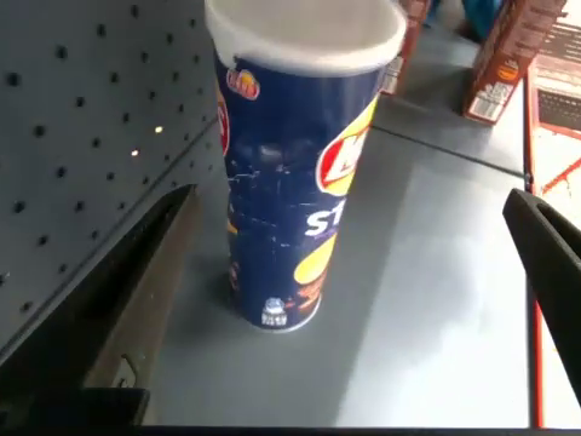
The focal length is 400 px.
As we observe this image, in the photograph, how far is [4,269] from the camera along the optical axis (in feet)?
0.59

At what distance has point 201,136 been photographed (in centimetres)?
31.1

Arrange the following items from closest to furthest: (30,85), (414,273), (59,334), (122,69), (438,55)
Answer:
(59,334), (30,85), (122,69), (414,273), (438,55)

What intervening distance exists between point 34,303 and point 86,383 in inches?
6.50

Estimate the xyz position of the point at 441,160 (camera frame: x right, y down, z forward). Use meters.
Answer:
(0.154, -0.059, 0.392)

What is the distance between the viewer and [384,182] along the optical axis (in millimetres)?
362

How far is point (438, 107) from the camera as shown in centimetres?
45.0

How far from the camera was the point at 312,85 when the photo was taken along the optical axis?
5.00 inches

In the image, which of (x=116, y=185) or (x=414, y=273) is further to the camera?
(x=414, y=273)

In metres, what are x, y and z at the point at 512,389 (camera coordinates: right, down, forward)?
(0.148, 0.114, 0.250)

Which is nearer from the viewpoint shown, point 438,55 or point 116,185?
point 116,185

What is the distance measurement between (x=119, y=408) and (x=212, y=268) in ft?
0.75

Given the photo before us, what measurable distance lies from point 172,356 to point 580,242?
0.733 feet

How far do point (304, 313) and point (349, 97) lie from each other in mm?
160

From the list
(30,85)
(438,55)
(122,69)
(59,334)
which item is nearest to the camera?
(59,334)

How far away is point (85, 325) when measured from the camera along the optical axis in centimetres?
7.9

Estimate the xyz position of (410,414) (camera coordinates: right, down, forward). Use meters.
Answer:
(0.074, 0.121, 0.234)

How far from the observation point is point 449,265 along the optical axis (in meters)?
0.31

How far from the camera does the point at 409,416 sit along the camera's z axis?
9.21 inches

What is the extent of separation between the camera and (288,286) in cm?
21.9

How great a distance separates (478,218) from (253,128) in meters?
0.28

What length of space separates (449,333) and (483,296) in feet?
0.16

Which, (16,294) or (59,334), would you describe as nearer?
(59,334)
